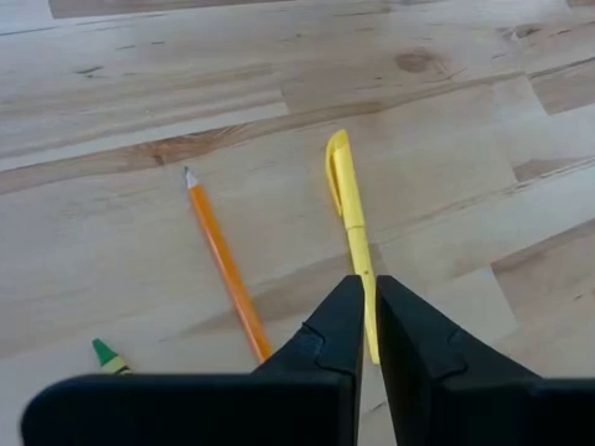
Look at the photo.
I'm trying to tell which is farther from the camera, the spot at pixel 237,103 or the spot at pixel 196,317. The spot at pixel 237,103.
Estimate the distance that separates the slim yellow highlighter at 350,223 and the spot at pixel 237,103. A rough figure will do. 4 inches.
quick q: the slim yellow highlighter at 350,223 under 7 inches from the cam? Yes or no? No.
Please tell me the depth of the spot at pixel 330,97 as seen from the camera. A rough figure will do. 10 inches.
Can you tell me whether the spot at pixel 522,317 or the spot at pixel 405,336 is closer to the camera? The spot at pixel 405,336.
How far is the spot at pixel 45,245 located from the spot at pixel 481,300? A rough figure will do. 10 inches.
What's the 3D distance the spot at pixel 405,336 to the spot at pixel 522,317? A rough figure will do. 9 inches.
Assess if the spot at pixel 45,245 is at a larger distance from the camera than the spot at pixel 481,300. Yes or no? No.
